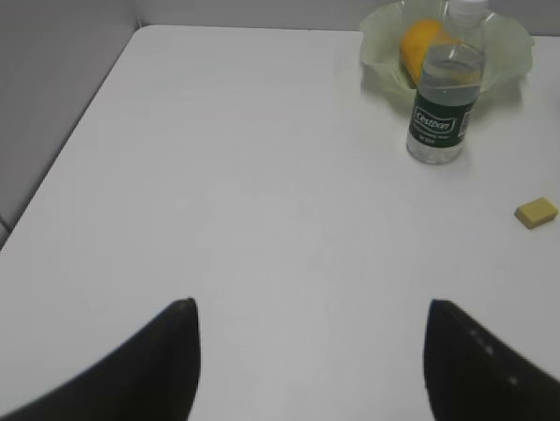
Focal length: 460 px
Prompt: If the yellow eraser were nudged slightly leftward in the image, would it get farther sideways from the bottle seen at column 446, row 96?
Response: no

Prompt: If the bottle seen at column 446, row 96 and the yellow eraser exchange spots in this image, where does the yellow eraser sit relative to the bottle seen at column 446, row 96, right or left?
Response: left

